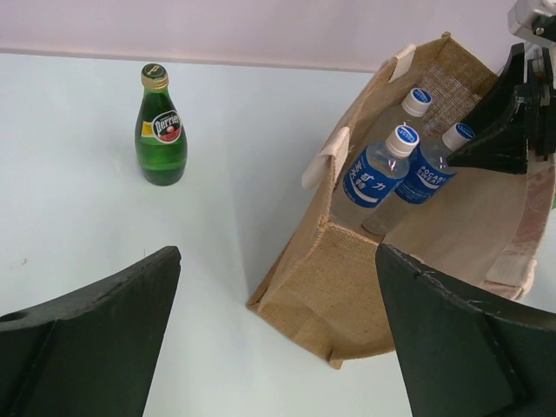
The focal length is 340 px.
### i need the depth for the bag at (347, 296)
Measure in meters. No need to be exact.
Along the camera's viewing axis, the bag at (347, 296) is 0.30 meters out.

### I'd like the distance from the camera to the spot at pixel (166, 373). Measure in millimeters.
The z-distance from the camera to the spot at pixel (166, 373) is 392 millimeters.

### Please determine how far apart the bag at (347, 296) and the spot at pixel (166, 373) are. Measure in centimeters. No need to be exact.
Measured point to point, the bag at (347, 296) and the spot at pixel (166, 373) are 24 centimeters apart.

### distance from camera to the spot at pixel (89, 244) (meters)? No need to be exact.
In camera coordinates, the spot at pixel (89, 244) has a depth of 0.44 meters.

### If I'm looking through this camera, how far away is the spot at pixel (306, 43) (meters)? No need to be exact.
Measured from the camera, the spot at pixel (306, 43) is 0.69 meters away.

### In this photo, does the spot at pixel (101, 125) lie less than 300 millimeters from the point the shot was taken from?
No

